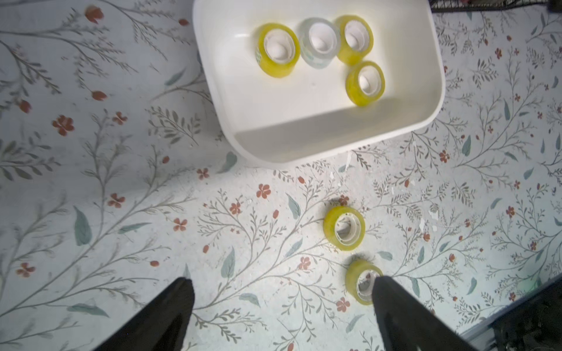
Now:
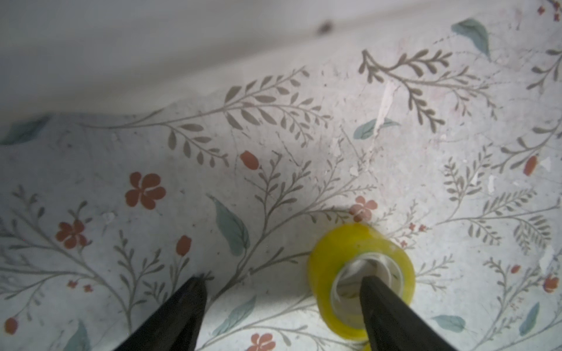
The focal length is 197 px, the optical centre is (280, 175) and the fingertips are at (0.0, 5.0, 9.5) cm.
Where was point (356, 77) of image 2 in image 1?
[339, 151]
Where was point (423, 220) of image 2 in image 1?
[367, 205]
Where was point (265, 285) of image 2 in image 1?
[306, 233]
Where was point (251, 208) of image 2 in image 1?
[301, 198]
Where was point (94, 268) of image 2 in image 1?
[241, 223]
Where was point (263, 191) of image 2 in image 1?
[305, 192]
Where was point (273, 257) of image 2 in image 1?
[309, 220]
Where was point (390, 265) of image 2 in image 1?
[355, 219]
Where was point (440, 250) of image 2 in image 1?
[376, 219]
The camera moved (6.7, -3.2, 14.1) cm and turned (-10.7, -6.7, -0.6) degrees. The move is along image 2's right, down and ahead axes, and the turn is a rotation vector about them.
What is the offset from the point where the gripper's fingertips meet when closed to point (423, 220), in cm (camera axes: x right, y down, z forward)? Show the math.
Match in image 1: (367, 205)
Lens distortion: small
Without the rotation = (367, 205) rotated by (10.7, 6.7, 0.6) degrees = (395, 170)
Disparity in y = 170 - 220 = -50 px
Pixels from centre = 170 - 175 = -5 px
Depth = (focal length · move down - pixels from centre · move ahead) / disparity = (197 · (-3.2) - (-5) · 14.1) / (-50) = (-630.4 - (-70.5)) / (-50) = -559.9 / (-50) = 11.2 cm
Right of the camera ≈ 8.1 cm
Down from the camera ≈ 2.4 cm
Offset = (right, down, depth) - fingertips = (8.1, 2.4, 11.2) - (0.0, 5.0, 9.5) = (8.1, -2.6, 1.7) cm
Is that point where the fingertips would close? no
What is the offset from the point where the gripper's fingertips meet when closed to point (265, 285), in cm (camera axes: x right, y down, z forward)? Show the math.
Match in image 1: (306, 233)
Lens distortion: small
Without the rotation = (306, 233) rotated by (10.7, 6.7, 0.6) degrees = (328, 196)
Disparity in y = 196 - 285 = -89 px
Pixels from centre = 196 - 175 = 21 px
Depth = (focal length · move down - pixels from centre · move ahead) / disparity = (197 · (-3.2) - 21 · 14.1) / (-89) = (-630.4 - 296.1) / (-89) = -926.5 / (-89) = 10.4 cm
Right of the camera ≈ -0.8 cm
Down from the camera ≈ 5.4 cm
Offset = (right, down, depth) - fingertips = (-0.8, 5.4, 10.4) - (0.0, 5.0, 9.5) = (-0.8, 0.4, 0.9) cm
Is that point where the fingertips would close? maybe
